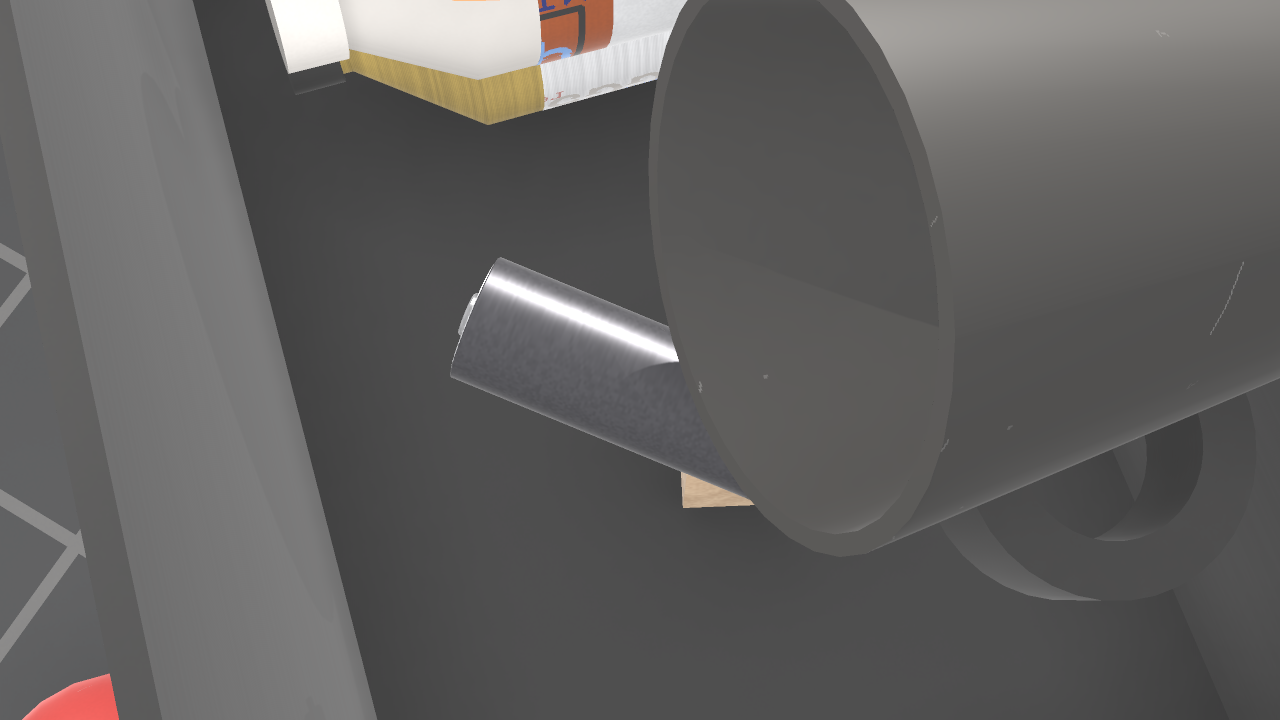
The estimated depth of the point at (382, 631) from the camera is 39.7 cm.
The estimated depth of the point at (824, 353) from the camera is 25.1 cm.
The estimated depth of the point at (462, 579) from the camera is 40.1 cm.
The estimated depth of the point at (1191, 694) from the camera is 39.3 cm.
